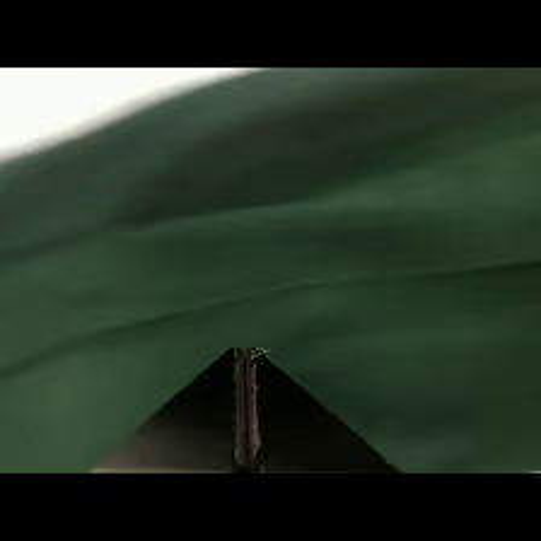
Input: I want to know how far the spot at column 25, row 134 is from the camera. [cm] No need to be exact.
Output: 24cm
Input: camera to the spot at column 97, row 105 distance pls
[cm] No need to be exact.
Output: 25cm
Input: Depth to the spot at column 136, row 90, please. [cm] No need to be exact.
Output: 26cm
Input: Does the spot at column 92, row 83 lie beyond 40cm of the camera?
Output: nope
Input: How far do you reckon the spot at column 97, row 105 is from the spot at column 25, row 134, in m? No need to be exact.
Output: 0.03m
